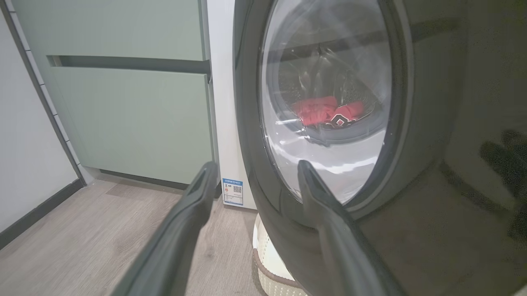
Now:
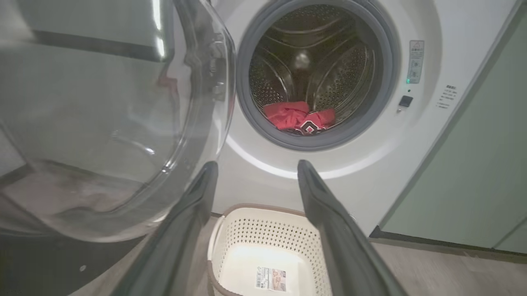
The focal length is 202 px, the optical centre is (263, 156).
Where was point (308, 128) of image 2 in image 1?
[338, 121]
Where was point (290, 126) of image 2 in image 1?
[320, 120]
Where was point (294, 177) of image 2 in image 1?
[326, 170]
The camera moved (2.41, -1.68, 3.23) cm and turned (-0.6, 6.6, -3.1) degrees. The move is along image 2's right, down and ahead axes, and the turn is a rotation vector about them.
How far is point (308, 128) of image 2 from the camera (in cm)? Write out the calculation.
In image 1: (338, 121)
Lens distortion: small
With the camera's turn undone = (338, 121) rotated by (0.6, -6.6, 3.1) degrees = (314, 123)
Shift in x = 314 - 308 = 6 px, too small to triangulate
Estimated depth ≈ 57.0 cm
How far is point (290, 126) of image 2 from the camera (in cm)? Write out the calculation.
In image 1: (320, 120)
Lens distortion: small
With the camera's turn undone = (320, 120) rotated by (0.6, -6.6, 3.1) degrees = (298, 121)
Shift in x = 298 - 290 = 8 px, too small to triangulate
Estimated depth ≈ 57.4 cm
